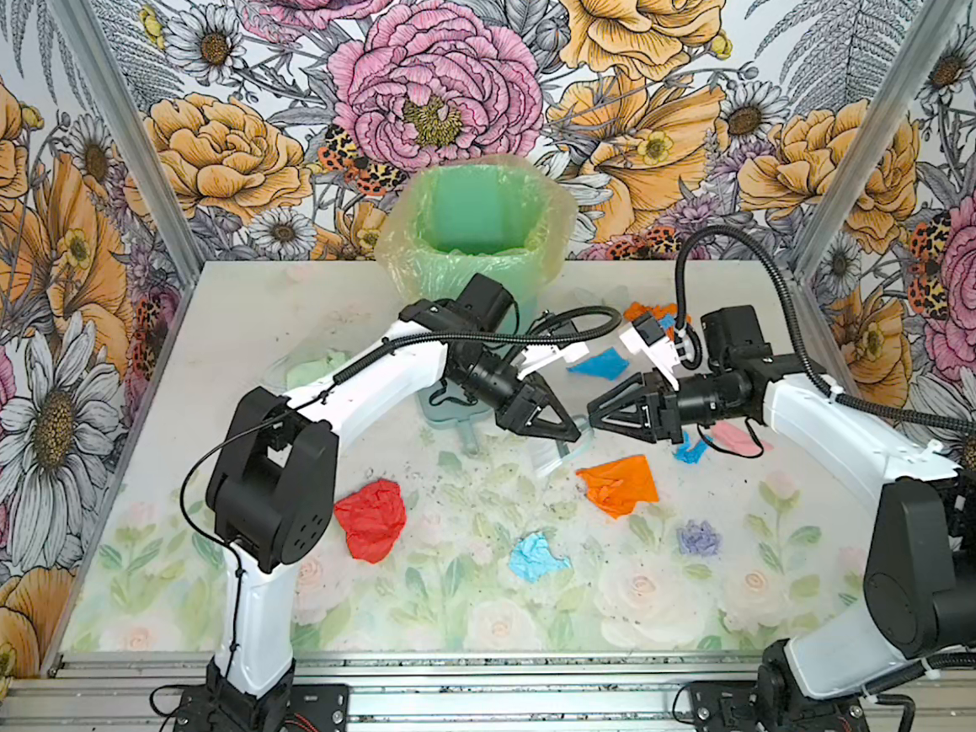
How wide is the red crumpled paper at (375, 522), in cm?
8.7
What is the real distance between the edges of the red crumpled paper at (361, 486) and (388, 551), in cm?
9.5
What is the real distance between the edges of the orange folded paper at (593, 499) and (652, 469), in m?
0.109
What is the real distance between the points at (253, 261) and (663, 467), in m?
0.838
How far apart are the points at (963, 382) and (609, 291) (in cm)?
54.6
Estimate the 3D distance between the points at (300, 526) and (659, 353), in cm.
44.5
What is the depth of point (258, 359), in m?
1.083
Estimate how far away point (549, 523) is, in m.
0.911
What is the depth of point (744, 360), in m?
0.679
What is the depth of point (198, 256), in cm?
123.2
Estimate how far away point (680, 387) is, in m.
0.750
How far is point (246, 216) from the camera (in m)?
1.173
